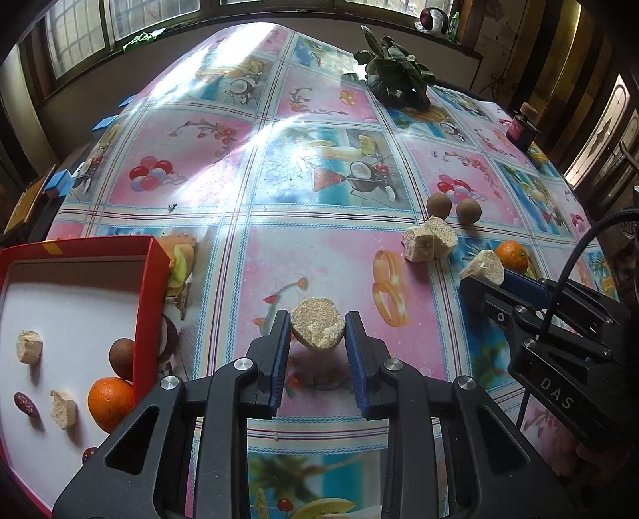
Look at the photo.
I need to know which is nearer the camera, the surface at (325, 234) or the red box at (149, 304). The red box at (149, 304).
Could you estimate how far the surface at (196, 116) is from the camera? Approx. 21.1 centimetres.
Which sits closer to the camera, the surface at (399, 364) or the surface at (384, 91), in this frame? The surface at (399, 364).
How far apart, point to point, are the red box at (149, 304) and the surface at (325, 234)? Approx. 12.3 centimetres.
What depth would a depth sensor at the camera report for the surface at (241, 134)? Approx. 22.7 centimetres.
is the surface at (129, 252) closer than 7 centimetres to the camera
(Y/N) N.
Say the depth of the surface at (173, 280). Approx. 14.6 centimetres.
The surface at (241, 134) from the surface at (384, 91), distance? Approx. 22.4 centimetres.
